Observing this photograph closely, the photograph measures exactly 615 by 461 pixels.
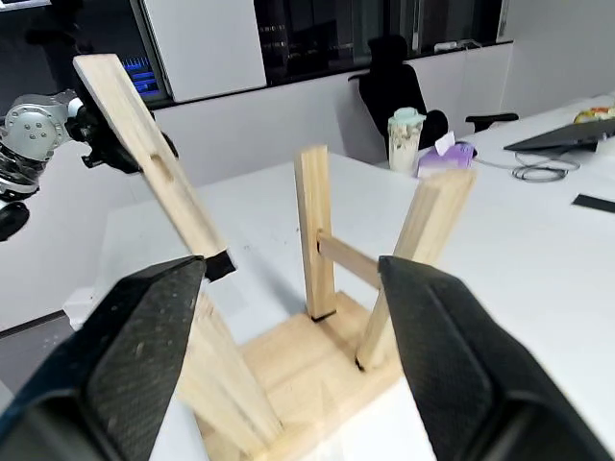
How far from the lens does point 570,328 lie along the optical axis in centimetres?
32.1

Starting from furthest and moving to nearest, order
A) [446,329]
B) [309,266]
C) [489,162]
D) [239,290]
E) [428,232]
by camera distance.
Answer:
[489,162]
[239,290]
[309,266]
[428,232]
[446,329]

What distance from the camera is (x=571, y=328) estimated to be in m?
0.321

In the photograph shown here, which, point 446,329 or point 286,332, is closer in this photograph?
point 446,329

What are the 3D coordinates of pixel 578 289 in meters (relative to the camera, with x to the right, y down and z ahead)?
(0.344, 0.053, 0.362)

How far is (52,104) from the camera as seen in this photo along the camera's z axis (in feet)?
1.063

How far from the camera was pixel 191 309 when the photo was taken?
0.092 metres

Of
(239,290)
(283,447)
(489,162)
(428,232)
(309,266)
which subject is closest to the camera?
(428,232)

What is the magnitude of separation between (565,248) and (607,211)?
15.2cm

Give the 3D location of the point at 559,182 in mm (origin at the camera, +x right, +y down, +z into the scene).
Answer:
(518, -129, 587)

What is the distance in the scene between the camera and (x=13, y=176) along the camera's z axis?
1.123ft

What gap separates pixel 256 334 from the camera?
0.385m

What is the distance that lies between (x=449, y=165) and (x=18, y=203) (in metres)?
0.783

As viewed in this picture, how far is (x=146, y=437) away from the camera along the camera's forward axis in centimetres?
6.5

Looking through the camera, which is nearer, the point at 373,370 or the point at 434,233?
the point at 434,233

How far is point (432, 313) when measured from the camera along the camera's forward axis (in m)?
0.066

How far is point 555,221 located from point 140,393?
62.5 centimetres

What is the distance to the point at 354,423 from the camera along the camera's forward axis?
0.277 m

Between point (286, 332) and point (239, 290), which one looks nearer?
point (286, 332)

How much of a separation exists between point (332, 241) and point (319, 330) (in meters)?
0.117

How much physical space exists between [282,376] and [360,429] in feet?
0.290

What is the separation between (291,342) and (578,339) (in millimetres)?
309

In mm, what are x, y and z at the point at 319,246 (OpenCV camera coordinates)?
(18, -1, 323)
